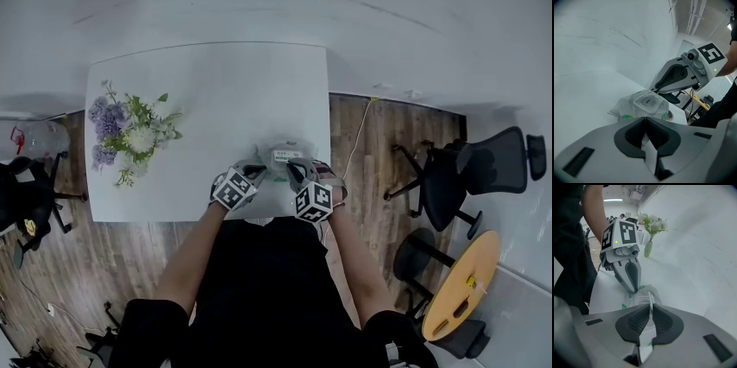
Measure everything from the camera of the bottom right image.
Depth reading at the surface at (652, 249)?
The camera is 26.4 inches from the surface at (652, 249).
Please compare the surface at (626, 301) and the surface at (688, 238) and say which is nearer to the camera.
The surface at (626, 301), I think.
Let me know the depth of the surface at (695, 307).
About 8.5 inches from the camera.
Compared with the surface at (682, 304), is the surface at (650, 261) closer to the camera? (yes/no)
No
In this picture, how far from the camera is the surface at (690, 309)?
Roughly 8.1 inches.
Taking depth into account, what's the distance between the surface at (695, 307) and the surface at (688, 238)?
Roughly 21.2 inches in a straight line.
